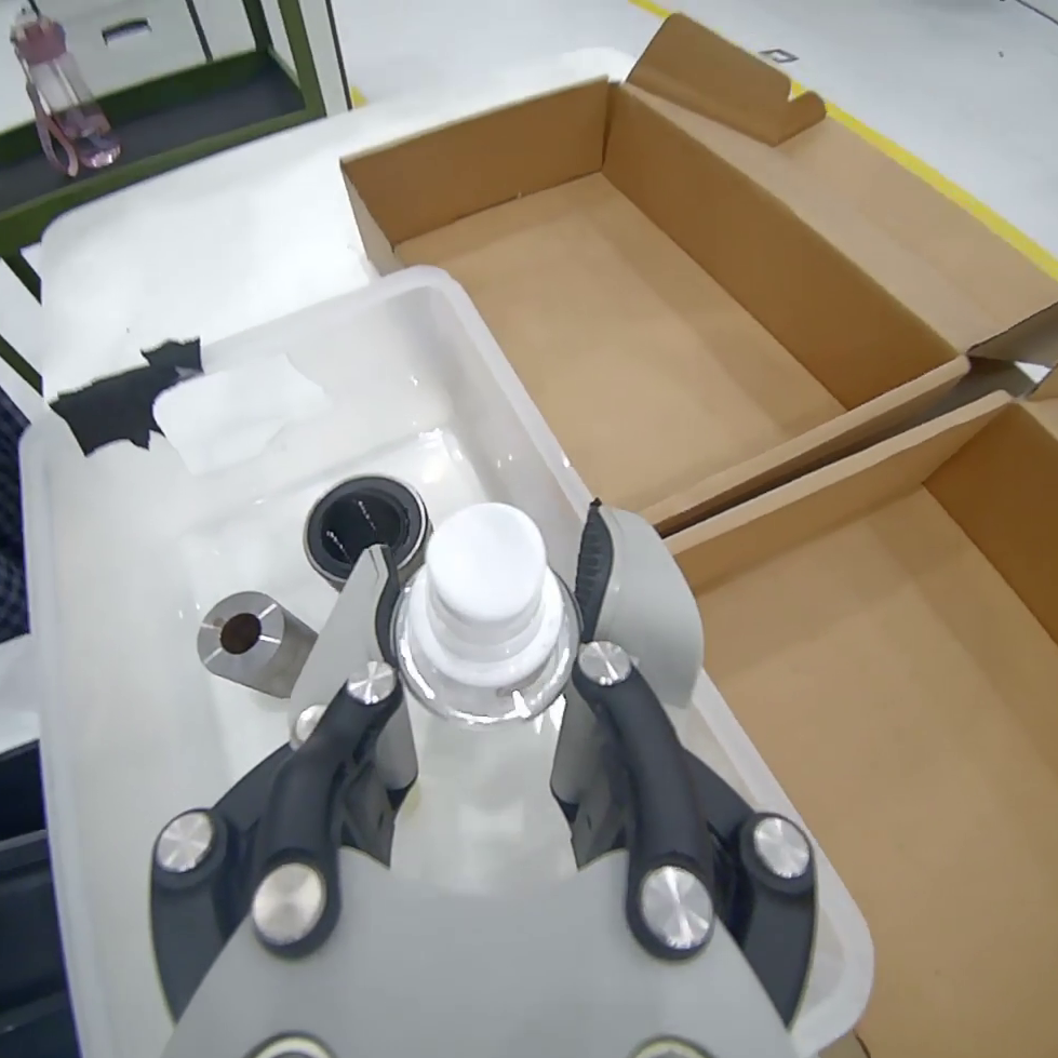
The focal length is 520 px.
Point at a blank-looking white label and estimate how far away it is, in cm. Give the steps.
Pixel: (240, 412)
Edges: (167, 440), (313, 380)
Span in the image = sqrt((313 - 167)**2 + (440 - 380)**2) = 158 px
True span ~ 7.4 cm
Distance = focal length * true span / span in the image = 520 * 7.4 / 158 = 24.4 cm
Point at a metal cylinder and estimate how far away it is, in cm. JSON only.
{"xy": [249, 647], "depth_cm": 22.6}
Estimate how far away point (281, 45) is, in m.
1.36
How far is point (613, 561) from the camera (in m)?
0.11
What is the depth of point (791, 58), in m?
1.78
